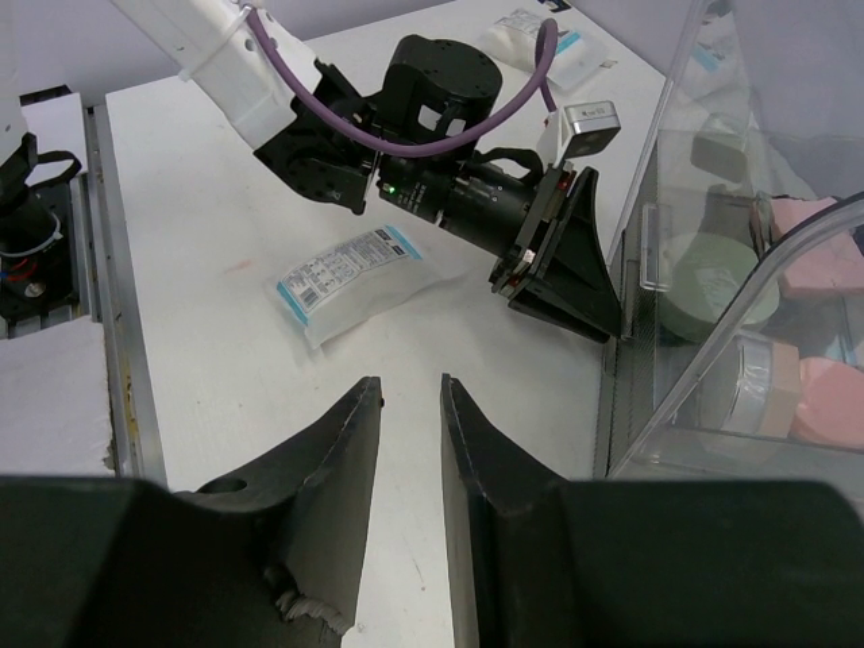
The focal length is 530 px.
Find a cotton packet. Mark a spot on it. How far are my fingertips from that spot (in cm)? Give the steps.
Where the fingertips would meet: at (409, 391), depth ~ 14.9 cm
Cotton packet: at (361, 277), depth ~ 46.9 cm
Ahead = object depth - fingertip depth = 46.9 - 14.9 = 32.0 cm
Right of the fingertips ~ -5.7 cm
Down from the fingertips ~ -6.5 cm
Straight-line distance = sqrt(ahead**2 + right**2 + down**2) = sqrt(32.0**2 + (-5.7)**2 + (-6.5)**2) = 33.1 cm
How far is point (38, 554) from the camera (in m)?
0.031
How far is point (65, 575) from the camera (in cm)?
3.0
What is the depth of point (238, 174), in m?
0.627
